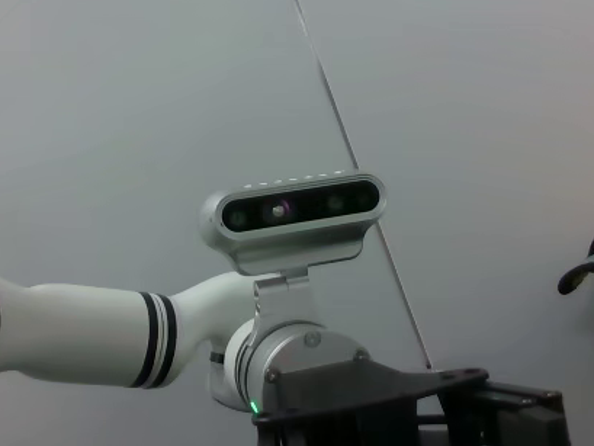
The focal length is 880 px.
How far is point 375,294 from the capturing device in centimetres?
77.3

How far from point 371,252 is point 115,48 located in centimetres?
27.8

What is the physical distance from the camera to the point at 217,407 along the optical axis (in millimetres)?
757

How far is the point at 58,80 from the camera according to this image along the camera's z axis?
2.374 feet

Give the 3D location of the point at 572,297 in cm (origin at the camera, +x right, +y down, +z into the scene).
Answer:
(24.1, 6.5, 78.2)

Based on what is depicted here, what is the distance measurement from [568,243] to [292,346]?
0.401 metres

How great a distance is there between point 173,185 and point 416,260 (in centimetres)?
22.1

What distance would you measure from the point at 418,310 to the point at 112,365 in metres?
0.331

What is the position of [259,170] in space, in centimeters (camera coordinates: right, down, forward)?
(-3.3, -4.5, 75.9)

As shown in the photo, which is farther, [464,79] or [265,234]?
[464,79]

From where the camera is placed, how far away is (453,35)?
0.753 metres

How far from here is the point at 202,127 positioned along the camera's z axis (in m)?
0.739

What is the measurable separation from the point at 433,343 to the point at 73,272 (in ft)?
1.039

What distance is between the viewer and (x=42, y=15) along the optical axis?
2.351 feet

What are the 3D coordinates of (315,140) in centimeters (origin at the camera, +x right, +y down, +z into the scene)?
(1.6, -7.1, 75.4)

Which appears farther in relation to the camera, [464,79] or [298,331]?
[464,79]

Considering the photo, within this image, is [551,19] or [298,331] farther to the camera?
[551,19]

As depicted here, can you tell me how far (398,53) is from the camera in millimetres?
747

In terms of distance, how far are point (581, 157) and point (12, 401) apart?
533mm

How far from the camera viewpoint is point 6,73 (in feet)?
2.359

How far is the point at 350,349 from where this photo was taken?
1.544 feet
